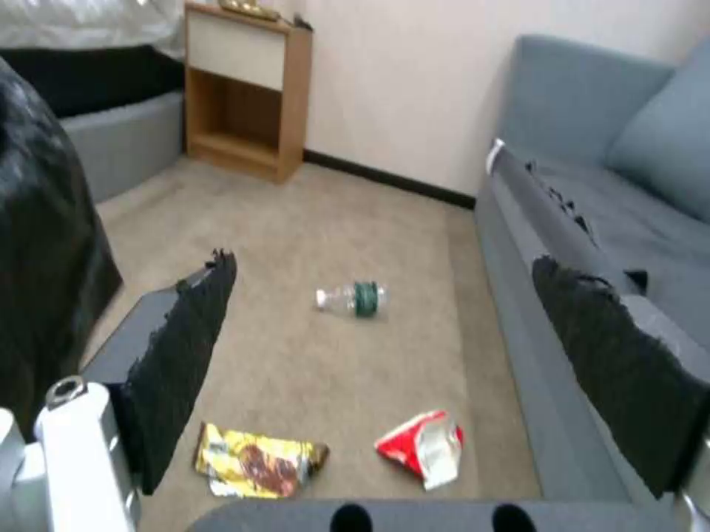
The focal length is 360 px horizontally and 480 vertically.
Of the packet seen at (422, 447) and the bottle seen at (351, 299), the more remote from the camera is the bottle.
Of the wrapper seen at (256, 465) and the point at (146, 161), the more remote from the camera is the point at (146, 161).
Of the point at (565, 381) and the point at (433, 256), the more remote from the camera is the point at (433, 256).
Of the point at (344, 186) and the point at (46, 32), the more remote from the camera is the point at (344, 186).
